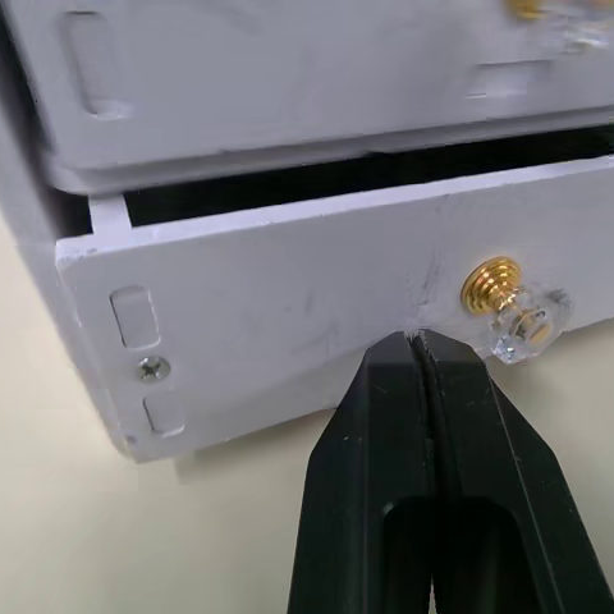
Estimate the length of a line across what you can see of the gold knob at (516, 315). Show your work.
Physical size ≈ 2.1 cm
Edge pixels: (464, 283), (554, 339)
Size in pixels = √((554 − 464)² + (339 − 283)²) = 106 px
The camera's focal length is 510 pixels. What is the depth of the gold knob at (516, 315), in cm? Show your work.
Distance from the camera = focal length × physical size ÷ size in pixels = 510 × 2.1 ÷ 106 = 10.1 cm
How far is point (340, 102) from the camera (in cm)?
8.0
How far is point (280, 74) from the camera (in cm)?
7.4
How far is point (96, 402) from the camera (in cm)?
8.6
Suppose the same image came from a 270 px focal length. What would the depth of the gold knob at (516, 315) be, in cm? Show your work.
Distance from the camera = focal length × physical size ÷ size in pixels = 270 × 2.1 ÷ 106 = 5.3 cm
